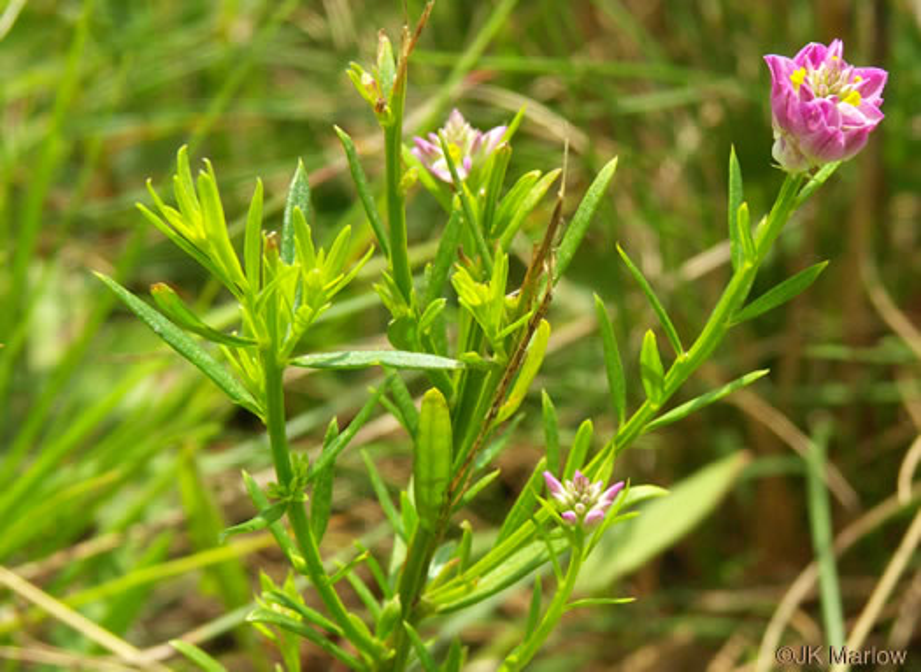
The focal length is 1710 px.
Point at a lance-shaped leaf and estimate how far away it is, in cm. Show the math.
Position in the image: (376, 360)
Edge pixels: (292, 360), (462, 364)
Apparent size = sqrt((462 - 292)**2 + (364 - 360)**2) = 170 px
Real size ~ 1.7 cm
Depth = focal length * real size / apparent size = 1710 * 1.7 / 170 = 17.1 cm
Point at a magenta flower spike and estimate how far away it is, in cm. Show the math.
Position in the image: (821, 106)
Edge pixels: (797, 171), (842, 46)
Apparent size = sqrt((842 - 797)**2 + (171 - 46)**2) = 133 px
Real size ~ 1.3 cm
Depth = focal length * real size / apparent size = 1710 * 1.3 / 133 = 16.7 cm
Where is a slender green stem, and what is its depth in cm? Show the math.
Position in the image: (300, 511)
Edge pixels: (262, 353), (364, 651)
Apparent size = sqrt((364 - 262)**2 + (651 - 353)**2) = 315 px
Real size ~ 3.2 cm
Depth = focal length * real size / apparent size = 1710 * 3.2 / 315 = 17.4 cm
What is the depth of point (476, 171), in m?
0.187
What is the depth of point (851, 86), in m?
0.174
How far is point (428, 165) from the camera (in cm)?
18.8
